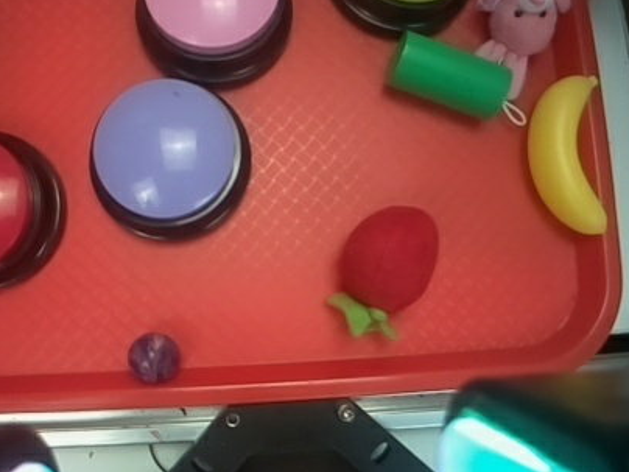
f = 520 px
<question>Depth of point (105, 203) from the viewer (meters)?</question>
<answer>roughly 0.260 meters</answer>
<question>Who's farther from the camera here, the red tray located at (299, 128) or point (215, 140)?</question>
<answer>the red tray located at (299, 128)</answer>
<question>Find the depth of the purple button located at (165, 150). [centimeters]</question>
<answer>roughly 24.7 centimeters</answer>
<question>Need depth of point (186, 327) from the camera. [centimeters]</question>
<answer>roughly 27.3 centimeters</answer>
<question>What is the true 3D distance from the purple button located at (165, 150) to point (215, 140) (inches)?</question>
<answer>roughly 1.0 inches</answer>
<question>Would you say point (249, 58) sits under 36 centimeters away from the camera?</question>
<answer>yes</answer>
